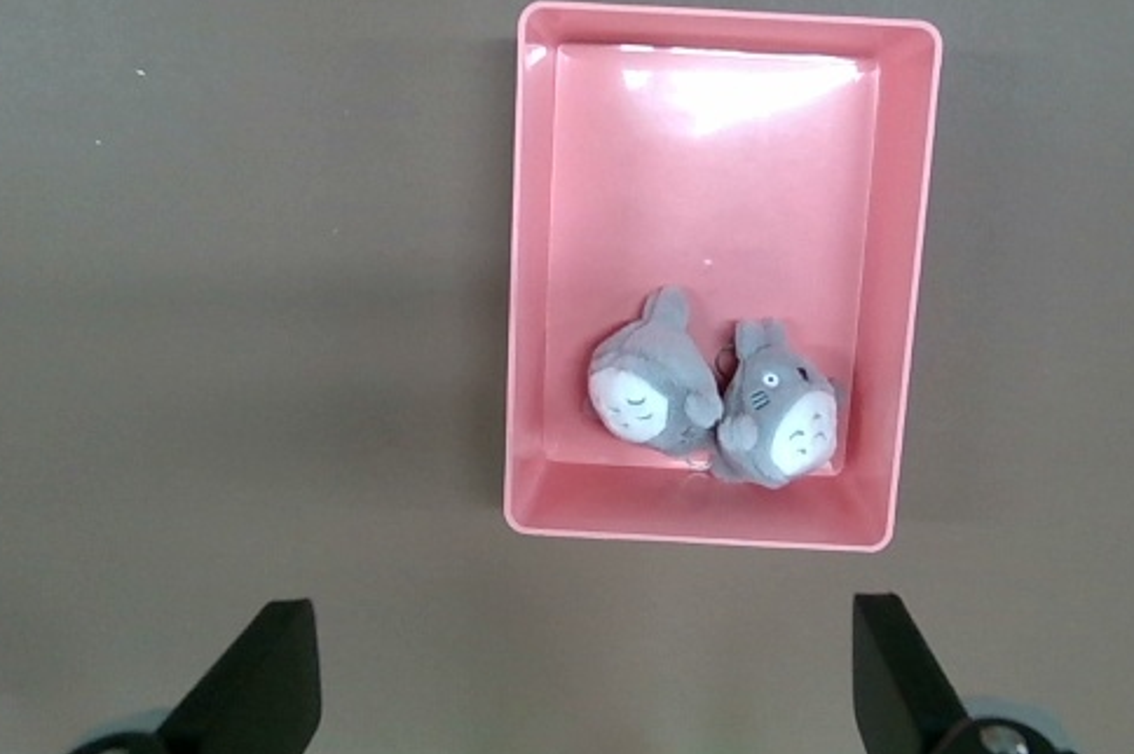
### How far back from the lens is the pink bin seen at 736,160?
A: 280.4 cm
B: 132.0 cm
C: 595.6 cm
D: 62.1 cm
D

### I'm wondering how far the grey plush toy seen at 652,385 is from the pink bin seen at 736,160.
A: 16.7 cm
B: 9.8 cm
A

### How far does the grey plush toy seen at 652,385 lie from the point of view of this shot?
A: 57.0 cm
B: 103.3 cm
A

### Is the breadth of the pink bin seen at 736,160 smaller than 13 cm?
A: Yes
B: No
B

